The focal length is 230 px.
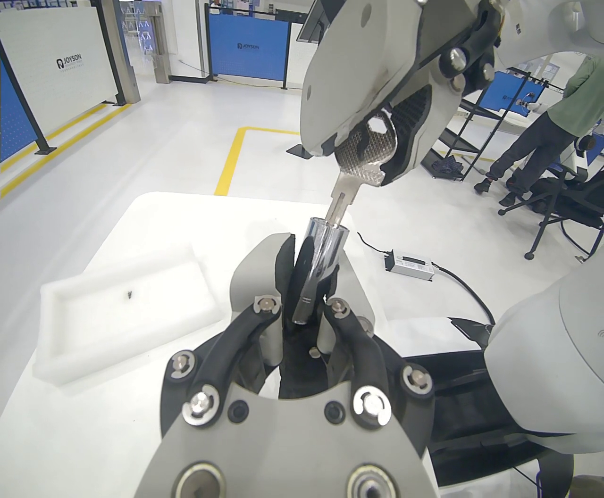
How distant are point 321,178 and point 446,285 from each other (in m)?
1.347

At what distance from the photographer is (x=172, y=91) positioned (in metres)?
3.647

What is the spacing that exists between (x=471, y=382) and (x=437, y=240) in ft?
4.180

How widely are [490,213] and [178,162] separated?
9.651 ft

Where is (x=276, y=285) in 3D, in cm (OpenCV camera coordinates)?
(-0.5, 1.3, 9.4)

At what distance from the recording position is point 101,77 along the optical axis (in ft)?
8.226

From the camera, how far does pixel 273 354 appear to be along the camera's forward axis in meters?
0.094

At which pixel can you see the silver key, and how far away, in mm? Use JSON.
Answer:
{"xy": [363, 152], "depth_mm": 82}

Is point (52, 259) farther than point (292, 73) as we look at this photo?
No

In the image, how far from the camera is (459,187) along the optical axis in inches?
91.66

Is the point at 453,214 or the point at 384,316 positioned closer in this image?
the point at 384,316

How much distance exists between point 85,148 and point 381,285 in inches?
112.00

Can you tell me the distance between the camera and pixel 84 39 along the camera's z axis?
211.2 centimetres

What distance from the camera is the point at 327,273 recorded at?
106 mm

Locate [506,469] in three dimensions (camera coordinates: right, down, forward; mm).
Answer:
(531, 530, 470)

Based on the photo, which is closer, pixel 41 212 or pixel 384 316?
pixel 384 316

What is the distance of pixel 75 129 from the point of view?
7.462ft

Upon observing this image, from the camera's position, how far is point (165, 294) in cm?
40.4
